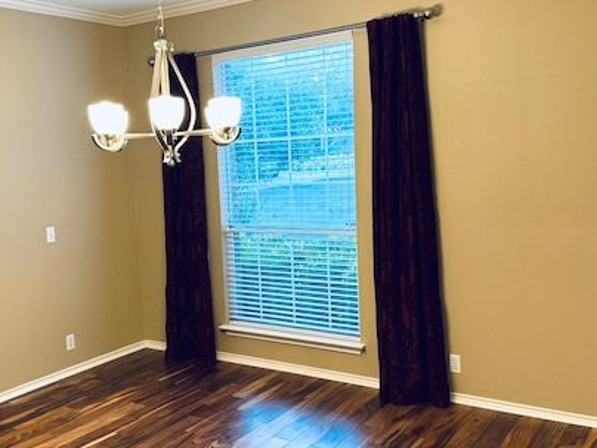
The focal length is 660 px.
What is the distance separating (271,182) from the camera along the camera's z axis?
472cm

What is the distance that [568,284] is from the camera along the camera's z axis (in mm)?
3717

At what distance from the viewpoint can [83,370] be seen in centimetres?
494

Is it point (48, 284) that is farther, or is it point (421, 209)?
point (48, 284)

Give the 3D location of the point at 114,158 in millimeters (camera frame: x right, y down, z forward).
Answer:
(-1461, -515, 5177)

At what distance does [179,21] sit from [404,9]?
179cm

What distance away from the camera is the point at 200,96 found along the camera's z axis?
486 centimetres

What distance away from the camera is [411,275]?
13.2ft

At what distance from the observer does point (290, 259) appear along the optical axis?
4715mm

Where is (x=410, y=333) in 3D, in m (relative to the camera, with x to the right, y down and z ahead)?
(0.68, 0.67, 4.09)

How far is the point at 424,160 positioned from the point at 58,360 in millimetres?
2977

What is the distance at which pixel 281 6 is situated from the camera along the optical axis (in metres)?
4.46

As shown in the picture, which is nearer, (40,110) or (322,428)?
(322,428)

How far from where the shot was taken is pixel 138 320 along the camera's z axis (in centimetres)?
546

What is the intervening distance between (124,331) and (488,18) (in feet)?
11.7

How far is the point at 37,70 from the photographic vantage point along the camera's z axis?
4.58 m

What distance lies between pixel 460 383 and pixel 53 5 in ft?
12.2

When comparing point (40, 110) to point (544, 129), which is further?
point (40, 110)

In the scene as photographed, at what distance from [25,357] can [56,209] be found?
1.07 metres

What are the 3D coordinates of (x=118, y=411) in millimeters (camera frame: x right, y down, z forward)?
(-1145, 1197, 4137)

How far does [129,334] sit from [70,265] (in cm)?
87
